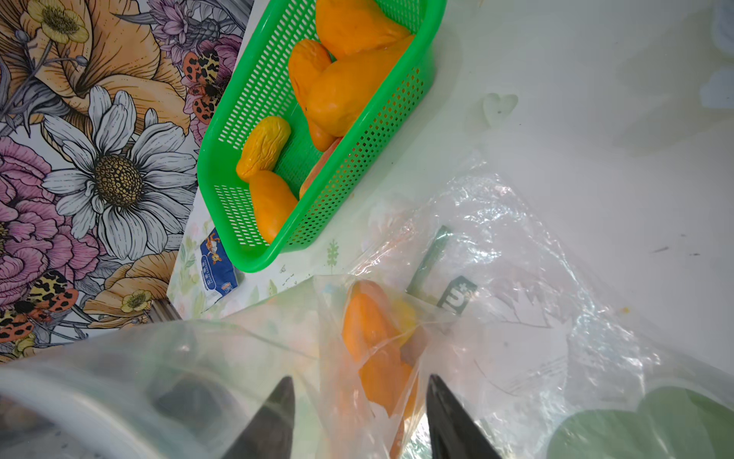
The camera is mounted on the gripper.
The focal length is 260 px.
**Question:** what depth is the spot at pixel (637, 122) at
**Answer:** About 0.219 m.

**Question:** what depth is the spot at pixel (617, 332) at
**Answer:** About 0.211 m.

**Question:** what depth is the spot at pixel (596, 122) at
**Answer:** About 0.234 m.

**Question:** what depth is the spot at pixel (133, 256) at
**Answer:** About 0.609 m.

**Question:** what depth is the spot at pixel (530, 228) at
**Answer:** About 0.252 m.

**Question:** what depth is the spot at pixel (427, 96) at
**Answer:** About 0.326 m.

